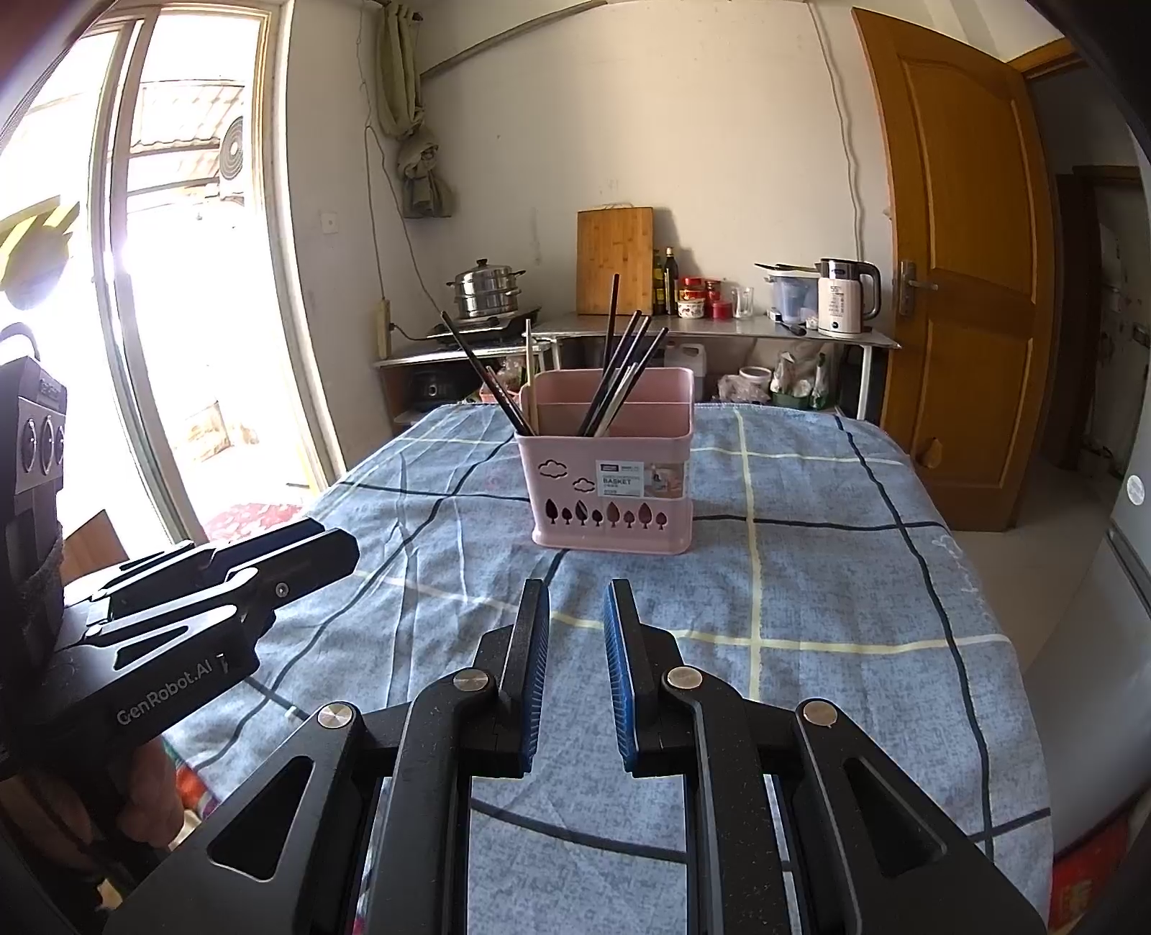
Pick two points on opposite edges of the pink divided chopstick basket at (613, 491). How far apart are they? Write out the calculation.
Actual span ≈ 13.9 cm
Opposite edges: (521, 460), (688, 460)
Span in pixels = 688 - 521 = 167 px
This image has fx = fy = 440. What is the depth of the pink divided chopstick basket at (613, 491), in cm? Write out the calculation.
Depth = focal length * actual span / span in pixels = 440 * 13.9 / 167 = 36.6 cm
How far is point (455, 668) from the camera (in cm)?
28.7
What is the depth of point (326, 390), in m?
1.388
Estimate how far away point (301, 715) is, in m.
0.240
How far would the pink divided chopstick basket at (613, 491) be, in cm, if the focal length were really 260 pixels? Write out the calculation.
Depth = focal length * actual span / span in pixels = 260 * 13.9 / 167 = 21.6 cm
